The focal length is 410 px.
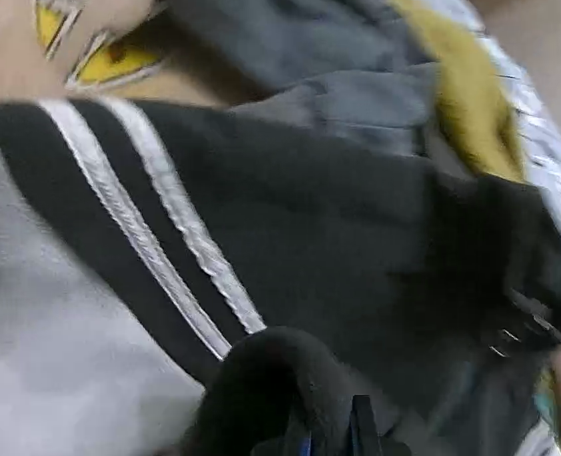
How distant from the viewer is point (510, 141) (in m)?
0.420

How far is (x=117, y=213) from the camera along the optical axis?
148 millimetres

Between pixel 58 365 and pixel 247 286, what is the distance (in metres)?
0.094

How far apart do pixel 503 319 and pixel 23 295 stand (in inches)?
10.56

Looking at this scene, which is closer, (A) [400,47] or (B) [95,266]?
(B) [95,266]

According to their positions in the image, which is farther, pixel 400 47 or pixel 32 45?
pixel 400 47

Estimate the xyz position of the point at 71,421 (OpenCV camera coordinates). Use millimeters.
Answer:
(-87, 73, 137)

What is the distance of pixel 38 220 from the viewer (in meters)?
0.131

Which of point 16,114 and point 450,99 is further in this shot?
point 450,99

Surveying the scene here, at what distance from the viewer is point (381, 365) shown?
8.78 inches

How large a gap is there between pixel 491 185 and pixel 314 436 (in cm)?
18.3

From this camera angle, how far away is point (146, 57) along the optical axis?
21.5cm

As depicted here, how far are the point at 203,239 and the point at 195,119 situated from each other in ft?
0.166

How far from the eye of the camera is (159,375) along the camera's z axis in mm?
167

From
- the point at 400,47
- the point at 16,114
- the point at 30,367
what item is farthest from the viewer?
the point at 400,47

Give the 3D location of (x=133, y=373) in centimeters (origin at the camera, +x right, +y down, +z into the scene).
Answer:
(-6.4, 5.9, 15.9)

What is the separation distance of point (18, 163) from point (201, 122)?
0.074m

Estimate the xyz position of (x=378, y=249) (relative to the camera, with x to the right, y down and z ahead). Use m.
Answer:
(0.052, 0.011, 0.213)

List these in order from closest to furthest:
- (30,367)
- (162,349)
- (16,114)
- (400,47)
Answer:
(16,114)
(30,367)
(162,349)
(400,47)

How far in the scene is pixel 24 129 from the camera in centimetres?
11.6

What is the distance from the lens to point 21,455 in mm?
119

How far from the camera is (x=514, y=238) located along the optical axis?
21.0 cm

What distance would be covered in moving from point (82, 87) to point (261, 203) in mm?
111
